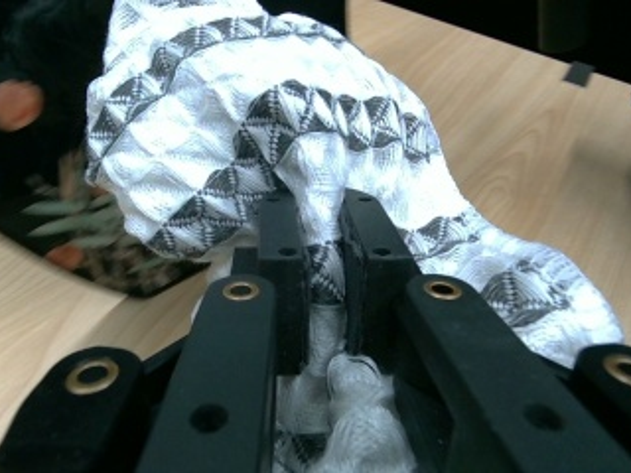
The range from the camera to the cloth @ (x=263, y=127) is 10.1 cm.
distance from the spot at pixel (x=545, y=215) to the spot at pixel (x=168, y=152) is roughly 26.8 cm
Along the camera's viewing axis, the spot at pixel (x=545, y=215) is 29.3 cm out.
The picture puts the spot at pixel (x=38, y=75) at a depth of 13.9 cm.
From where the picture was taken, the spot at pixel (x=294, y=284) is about 8.1 cm away.
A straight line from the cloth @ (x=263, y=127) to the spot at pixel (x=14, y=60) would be 9.8 cm long.
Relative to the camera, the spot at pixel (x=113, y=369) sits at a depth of 6.0 cm.
